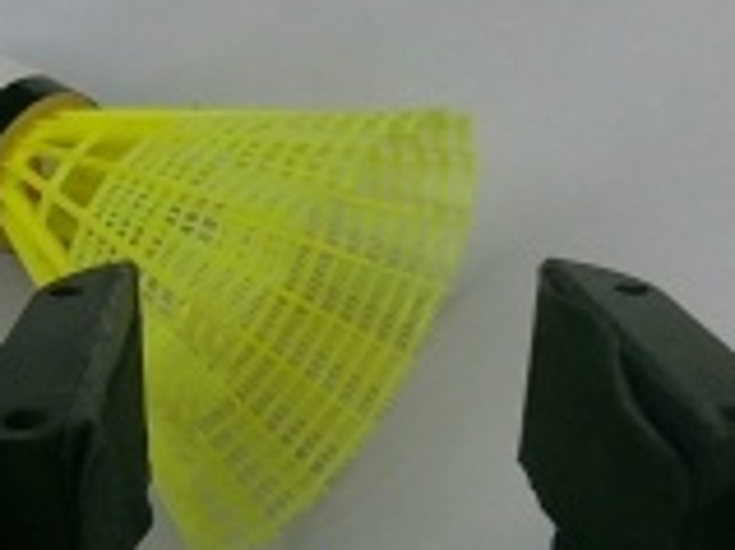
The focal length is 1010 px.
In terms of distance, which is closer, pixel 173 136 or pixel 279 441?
pixel 173 136

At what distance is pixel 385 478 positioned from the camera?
0.524 feet

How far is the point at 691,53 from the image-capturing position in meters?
0.177

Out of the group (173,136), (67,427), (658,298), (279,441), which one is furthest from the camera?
(279,441)

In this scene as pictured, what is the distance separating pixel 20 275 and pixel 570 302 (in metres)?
0.098

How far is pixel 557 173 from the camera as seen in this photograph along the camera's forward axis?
6.76 inches

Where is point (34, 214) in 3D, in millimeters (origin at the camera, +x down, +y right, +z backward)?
(-8, -45, -133)

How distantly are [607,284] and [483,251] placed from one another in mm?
63

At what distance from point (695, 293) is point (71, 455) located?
0.396ft

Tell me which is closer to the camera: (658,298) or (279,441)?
(658,298)

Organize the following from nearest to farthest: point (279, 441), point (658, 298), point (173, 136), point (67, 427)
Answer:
1. point (67, 427)
2. point (658, 298)
3. point (173, 136)
4. point (279, 441)

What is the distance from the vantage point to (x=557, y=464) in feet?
0.345

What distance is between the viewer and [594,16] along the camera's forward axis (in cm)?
17.8

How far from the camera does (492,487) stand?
16.0cm

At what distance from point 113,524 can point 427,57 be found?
0.364 feet

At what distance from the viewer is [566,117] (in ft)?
0.570

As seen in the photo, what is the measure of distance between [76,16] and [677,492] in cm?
13.4

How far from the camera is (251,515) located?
15.3 centimetres

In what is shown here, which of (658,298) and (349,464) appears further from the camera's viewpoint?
(349,464)

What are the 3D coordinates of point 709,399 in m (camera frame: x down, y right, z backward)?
(0.010, 0.027, -0.083)

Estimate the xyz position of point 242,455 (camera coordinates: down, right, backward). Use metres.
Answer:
(0.028, -0.020, -0.154)

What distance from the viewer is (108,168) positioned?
0.432 feet
